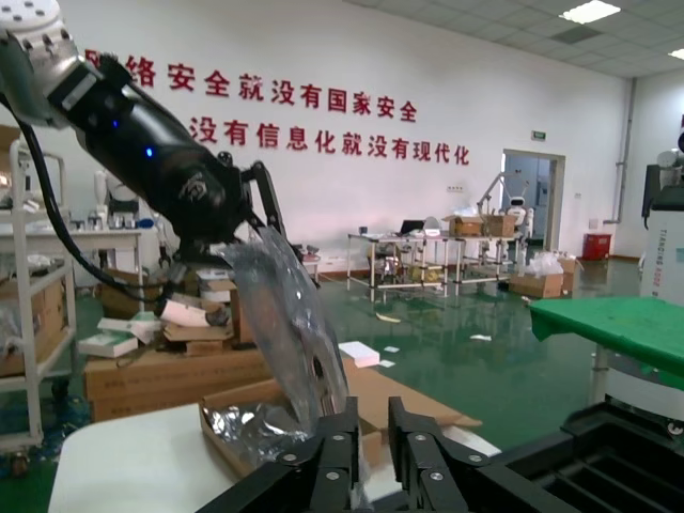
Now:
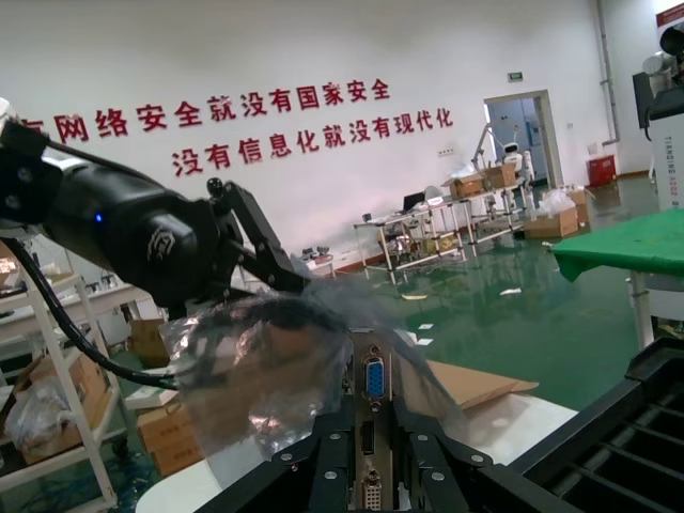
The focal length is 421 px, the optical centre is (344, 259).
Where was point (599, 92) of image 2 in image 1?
[612, 172]
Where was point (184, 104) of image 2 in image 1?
[216, 73]
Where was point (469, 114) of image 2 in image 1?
[486, 159]
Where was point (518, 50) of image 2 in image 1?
[548, 112]
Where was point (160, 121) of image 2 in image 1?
[189, 83]
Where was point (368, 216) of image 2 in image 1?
[364, 229]
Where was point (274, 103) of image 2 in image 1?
[303, 96]
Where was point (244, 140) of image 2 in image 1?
[264, 124]
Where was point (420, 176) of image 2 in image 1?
[424, 205]
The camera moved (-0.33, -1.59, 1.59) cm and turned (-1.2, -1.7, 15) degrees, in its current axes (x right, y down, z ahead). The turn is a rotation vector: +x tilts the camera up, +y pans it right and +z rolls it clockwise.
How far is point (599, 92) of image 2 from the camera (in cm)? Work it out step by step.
Same point in image 1: (612, 172)
Lens distortion: small
With the camera's turn undone = (612, 172) rotated by (1.2, 1.7, -15) degrees = (598, 91)
Shift in x = 598 - 599 = -1 px, too small to triangulate
Depth ≈ 670.7 cm
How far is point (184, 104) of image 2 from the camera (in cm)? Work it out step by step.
Same point in image 1: (216, 73)
Lens distortion: small
With the camera's turn undone = (216, 73) rotated by (1.2, 1.7, -15) degrees = (184, 102)
Shift in y = 102 - 104 = -2 px, too small to triangulate
Depth ≈ 452.0 cm
